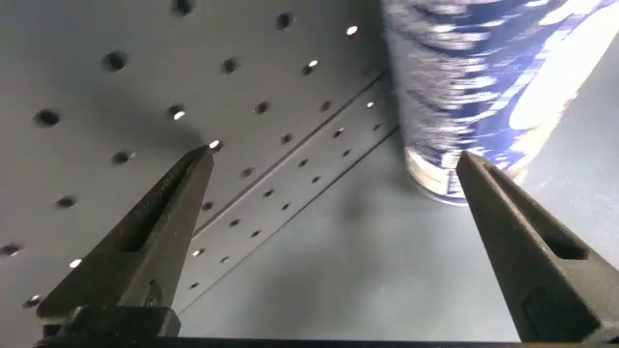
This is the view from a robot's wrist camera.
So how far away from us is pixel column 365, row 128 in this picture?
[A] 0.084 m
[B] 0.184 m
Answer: B
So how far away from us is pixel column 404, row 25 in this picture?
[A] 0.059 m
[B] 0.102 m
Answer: B
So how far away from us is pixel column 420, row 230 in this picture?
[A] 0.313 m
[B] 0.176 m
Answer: B
